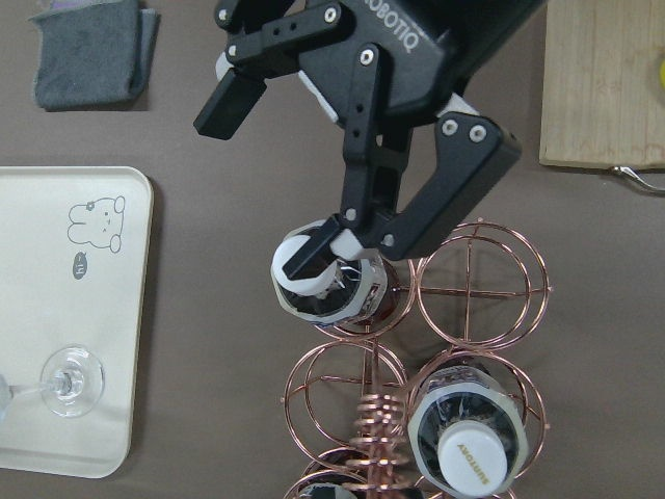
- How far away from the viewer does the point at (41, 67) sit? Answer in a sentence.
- The estimated depth of the point at (41, 67) from the camera is 53.1 cm.
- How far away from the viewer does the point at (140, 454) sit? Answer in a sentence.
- The estimated depth of the point at (140, 454) from the camera is 46.5 cm.
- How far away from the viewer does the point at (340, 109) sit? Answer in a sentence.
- The estimated depth of the point at (340, 109) from the camera is 16.9 cm.
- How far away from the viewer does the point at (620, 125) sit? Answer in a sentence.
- The estimated depth of the point at (620, 125) from the camera is 42.3 cm.
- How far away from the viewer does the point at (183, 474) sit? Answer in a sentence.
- The estimated depth of the point at (183, 474) from the camera is 45.6 cm.
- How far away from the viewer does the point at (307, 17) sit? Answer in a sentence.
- The estimated depth of the point at (307, 17) from the camera is 16.9 cm.
